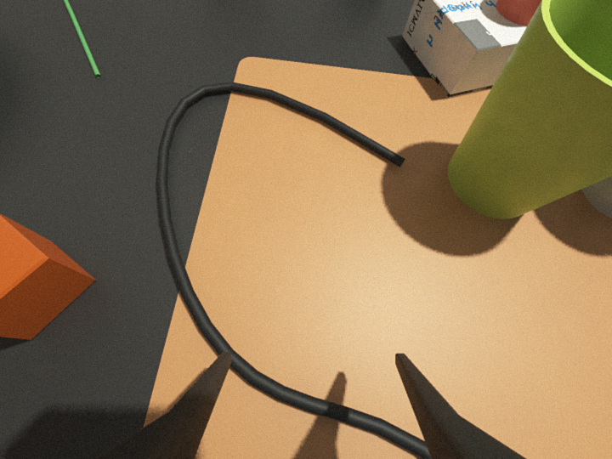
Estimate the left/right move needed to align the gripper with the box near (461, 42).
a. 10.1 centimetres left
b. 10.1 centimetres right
b
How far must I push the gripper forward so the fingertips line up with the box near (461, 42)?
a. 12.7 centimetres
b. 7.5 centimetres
a
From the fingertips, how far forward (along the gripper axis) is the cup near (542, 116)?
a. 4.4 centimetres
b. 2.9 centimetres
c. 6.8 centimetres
b
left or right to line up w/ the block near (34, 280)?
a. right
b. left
b
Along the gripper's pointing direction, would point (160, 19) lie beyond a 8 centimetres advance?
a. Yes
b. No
a
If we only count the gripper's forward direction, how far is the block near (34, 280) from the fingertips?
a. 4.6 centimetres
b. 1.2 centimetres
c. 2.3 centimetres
b
